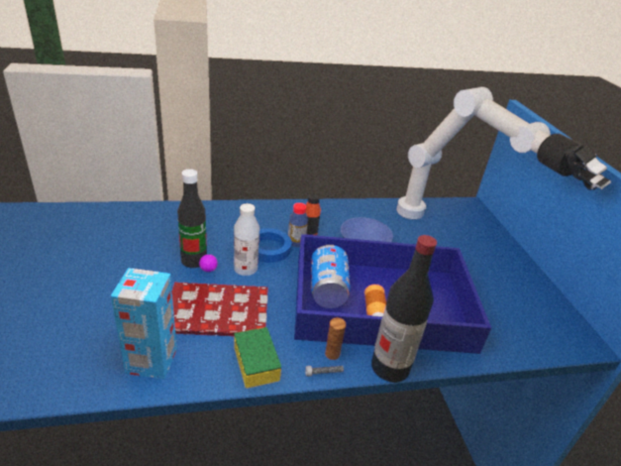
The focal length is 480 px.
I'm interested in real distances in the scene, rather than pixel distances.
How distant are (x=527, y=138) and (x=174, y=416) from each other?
1.365m

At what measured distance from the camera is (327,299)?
1021mm

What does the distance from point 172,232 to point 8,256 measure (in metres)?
0.359

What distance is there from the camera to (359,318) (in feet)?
3.042

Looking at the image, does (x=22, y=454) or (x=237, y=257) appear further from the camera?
(x=22, y=454)

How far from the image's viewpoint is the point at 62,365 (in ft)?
2.824

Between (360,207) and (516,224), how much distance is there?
0.436 meters

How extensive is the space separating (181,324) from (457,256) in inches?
25.23

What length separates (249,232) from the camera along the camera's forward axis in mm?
1042

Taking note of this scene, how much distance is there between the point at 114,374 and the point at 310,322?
1.195ft

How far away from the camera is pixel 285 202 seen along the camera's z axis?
1383mm

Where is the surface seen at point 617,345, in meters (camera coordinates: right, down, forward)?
(0.647, 0.237, 1.013)

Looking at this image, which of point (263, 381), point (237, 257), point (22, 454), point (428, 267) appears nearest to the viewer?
point (428, 267)

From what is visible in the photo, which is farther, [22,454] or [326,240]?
[22,454]

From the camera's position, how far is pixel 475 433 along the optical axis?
1574 millimetres

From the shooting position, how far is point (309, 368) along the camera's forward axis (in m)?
0.885

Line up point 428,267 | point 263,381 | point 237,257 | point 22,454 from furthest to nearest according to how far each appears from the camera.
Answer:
1. point 22,454
2. point 237,257
3. point 263,381
4. point 428,267

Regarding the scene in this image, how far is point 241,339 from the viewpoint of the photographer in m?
0.896

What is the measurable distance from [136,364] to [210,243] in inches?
16.17

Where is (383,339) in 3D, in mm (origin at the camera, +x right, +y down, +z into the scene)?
(131, 190, 861)

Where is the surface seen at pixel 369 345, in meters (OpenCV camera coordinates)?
(0.120, 0.226, 0.970)

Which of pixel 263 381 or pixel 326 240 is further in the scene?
pixel 326 240

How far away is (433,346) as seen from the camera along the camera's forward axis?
38.16 inches
